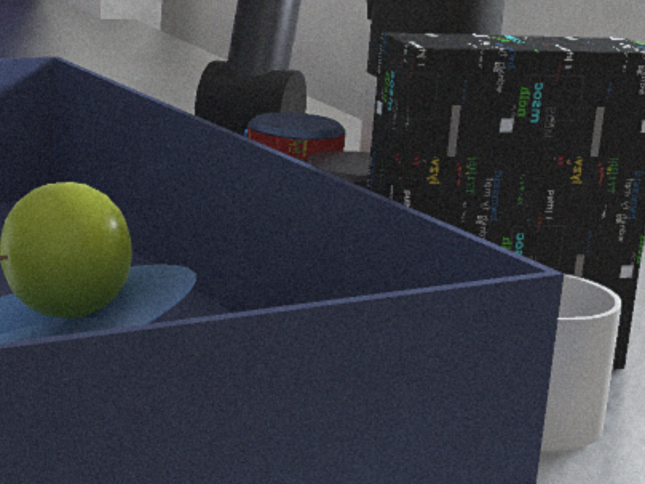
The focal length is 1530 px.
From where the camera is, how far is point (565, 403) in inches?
32.92

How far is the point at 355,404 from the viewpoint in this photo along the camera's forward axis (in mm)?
698

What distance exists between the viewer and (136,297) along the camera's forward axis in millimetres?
818

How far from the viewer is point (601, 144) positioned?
36.41 inches

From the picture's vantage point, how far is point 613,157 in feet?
3.051

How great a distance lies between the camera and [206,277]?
1.036 m

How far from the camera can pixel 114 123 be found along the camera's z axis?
1.134 m

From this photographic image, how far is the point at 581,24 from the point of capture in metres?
1.461

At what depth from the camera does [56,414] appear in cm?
61.1
